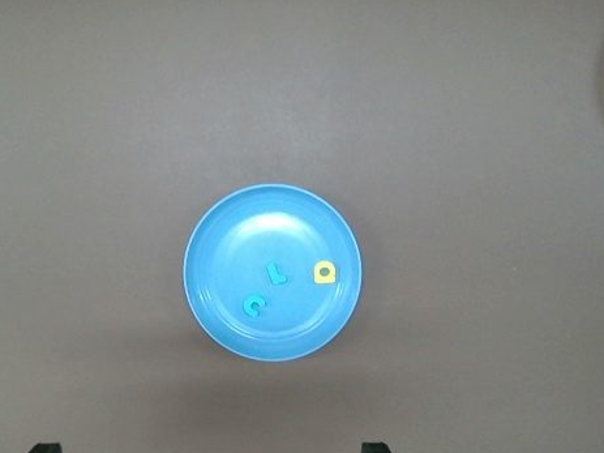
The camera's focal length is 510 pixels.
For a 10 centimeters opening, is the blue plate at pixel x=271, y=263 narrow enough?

no

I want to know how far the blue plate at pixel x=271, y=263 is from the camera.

57.3 centimeters

